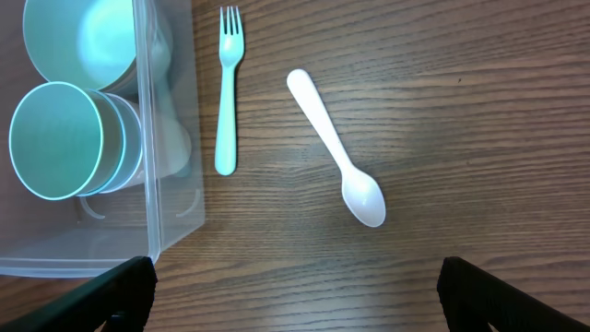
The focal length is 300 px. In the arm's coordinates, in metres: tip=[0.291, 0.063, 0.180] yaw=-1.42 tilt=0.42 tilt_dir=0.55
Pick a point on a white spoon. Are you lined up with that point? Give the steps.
White spoon: at (361, 192)
Spot straight below the gripper: (328, 193)
Offset right in the image ≈ 0.031 m
Offset up in the image ≈ 0.003 m
Image right, in the arm's axes = (cos(yaw), sin(yaw)) = (cos(-1.42), sin(-1.42)) = (0.150, -0.989)
Image up, in the arm's axes = (-sin(yaw), cos(yaw)) = (0.989, 0.150)
Move = offset right * image right + offset up * image up = 0.031 * (0.150, -0.989) + 0.003 * (0.989, 0.150) = (0.008, -0.030) m
New position = tip + move = (0.291, 0.063) + (0.008, -0.030) = (0.299, 0.033) m
Distance to move = sqrt(0.008^2 + (-0.030)^2) = 0.031 m
Lined up (within 0.02 m)? 0.031 >= 0.02, so no
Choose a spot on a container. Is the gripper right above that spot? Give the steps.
Container: at (138, 225)
Spot straight below the gripper: (328, 193)
Offset right in the image ≈ -0.205 m
Offset up in the image ≈ -0.042 m
Image right, in the arm's axes = (cos(yaw), sin(yaw)) = (cos(-1.42), sin(-1.42)) = (0.150, -0.989)
Image up, in the arm's axes = (-sin(yaw), cos(yaw)) = (0.989, 0.150)
Move = offset right * image right + offset up * image up = -0.205 * (0.150, -0.989) + (-0.042) * (0.989, 0.150) = (-0.072, 0.196) m
New position = tip + move = (0.291, 0.063) + (-0.072, 0.196) = (0.219, 0.259) m
Distance to move = sqrt((-0.072)^2 + 0.196^2) = 0.209 m
Lined up (within 0.02 m)? 0.209 >= 0.02, so no
